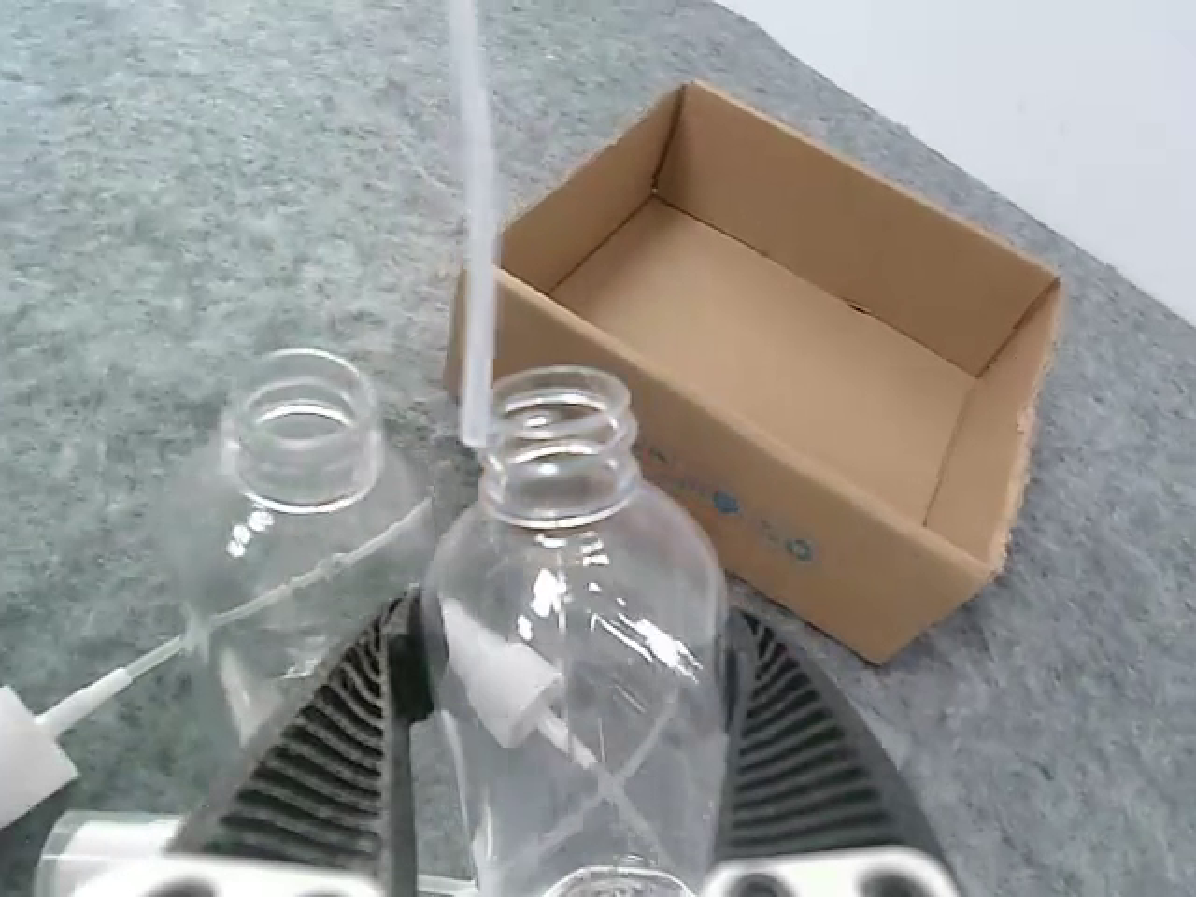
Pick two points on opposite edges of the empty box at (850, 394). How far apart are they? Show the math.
Physical size ≈ 16.2 cm
Opposite edges: (546, 197), (1019, 504)
Size in the image = sqrt((1019 - 546)^2 + (504 - 197)^2) = 564 px
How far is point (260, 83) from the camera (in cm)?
32.4
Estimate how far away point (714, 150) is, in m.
0.315
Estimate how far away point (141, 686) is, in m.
0.191
